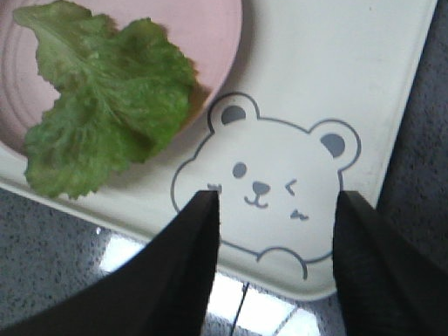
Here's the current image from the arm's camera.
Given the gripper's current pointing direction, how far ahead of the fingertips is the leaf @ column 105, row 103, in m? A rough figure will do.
~0.16 metres

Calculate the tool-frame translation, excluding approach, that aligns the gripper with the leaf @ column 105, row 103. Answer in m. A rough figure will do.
left by 0.11 metres and down by 0.02 metres

